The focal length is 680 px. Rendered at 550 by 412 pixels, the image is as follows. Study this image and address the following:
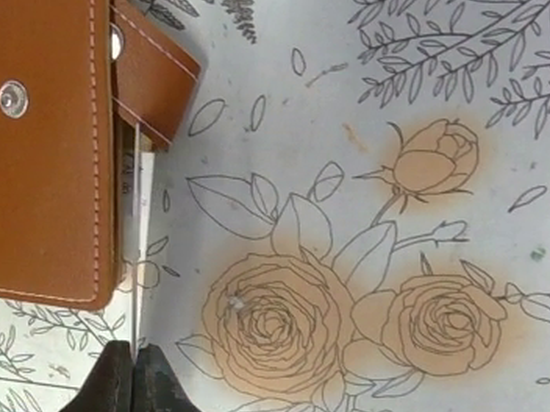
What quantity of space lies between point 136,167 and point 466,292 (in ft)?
0.279

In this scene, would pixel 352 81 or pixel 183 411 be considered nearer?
pixel 183 411

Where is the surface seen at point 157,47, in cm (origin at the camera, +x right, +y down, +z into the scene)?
(-2.8, -3.7, 15.8)

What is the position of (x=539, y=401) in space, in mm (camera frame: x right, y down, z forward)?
(62, 47, 172)

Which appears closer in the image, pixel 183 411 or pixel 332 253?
pixel 183 411

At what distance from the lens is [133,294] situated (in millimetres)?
186

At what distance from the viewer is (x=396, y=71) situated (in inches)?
6.61

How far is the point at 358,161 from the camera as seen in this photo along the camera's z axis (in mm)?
172

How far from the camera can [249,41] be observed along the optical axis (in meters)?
0.173

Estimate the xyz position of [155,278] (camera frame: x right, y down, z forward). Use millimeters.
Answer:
(-33, 20, 186)

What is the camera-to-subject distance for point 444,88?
166 millimetres

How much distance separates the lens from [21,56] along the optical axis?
0.157m

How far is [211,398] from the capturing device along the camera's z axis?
18.7cm

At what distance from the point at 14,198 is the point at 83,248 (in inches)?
0.88

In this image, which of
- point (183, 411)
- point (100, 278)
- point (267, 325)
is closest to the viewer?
point (183, 411)

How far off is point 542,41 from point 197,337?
0.352 ft

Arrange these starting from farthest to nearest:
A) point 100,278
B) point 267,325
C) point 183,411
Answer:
point 267,325 > point 100,278 > point 183,411

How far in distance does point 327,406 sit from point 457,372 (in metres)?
0.033

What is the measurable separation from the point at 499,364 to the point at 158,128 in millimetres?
99

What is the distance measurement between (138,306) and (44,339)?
0.035 meters

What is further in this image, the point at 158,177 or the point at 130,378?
the point at 158,177

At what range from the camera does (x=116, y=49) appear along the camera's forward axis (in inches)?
6.17

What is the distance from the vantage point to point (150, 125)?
0.161 meters
